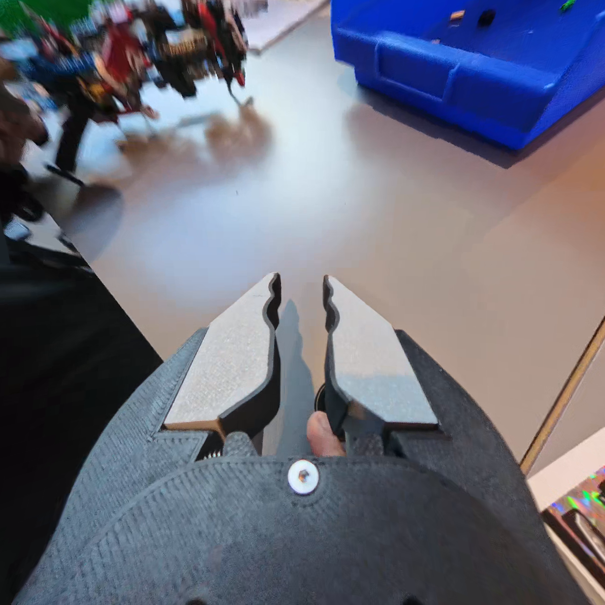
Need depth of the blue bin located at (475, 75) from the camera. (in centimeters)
16.6 cm
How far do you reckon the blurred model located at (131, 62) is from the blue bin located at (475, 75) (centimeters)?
33.2 cm
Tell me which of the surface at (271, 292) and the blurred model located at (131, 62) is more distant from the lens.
the blurred model located at (131, 62)
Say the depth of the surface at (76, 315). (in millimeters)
284 mm
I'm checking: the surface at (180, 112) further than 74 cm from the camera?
no
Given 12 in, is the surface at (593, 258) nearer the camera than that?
yes
